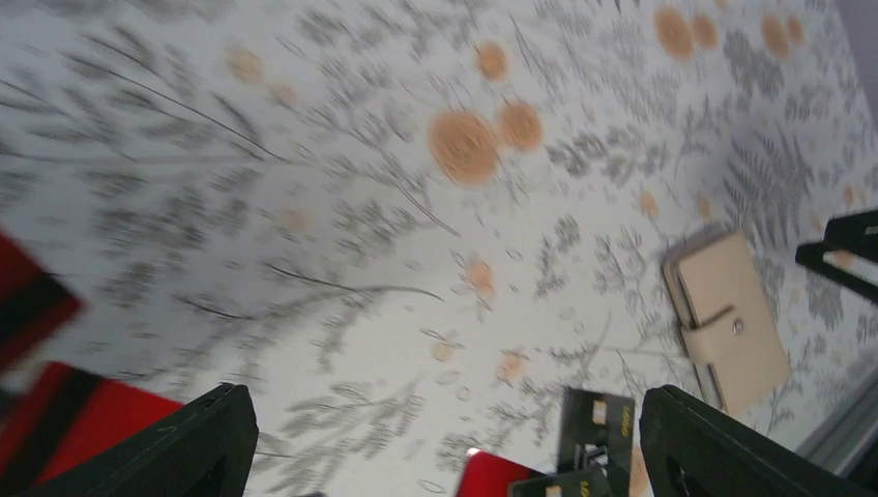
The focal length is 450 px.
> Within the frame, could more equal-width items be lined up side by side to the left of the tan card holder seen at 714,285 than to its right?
yes
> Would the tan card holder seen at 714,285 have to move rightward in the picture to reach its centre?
no
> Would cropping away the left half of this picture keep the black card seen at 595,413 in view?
yes
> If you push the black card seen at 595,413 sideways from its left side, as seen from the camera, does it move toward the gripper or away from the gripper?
away from the gripper
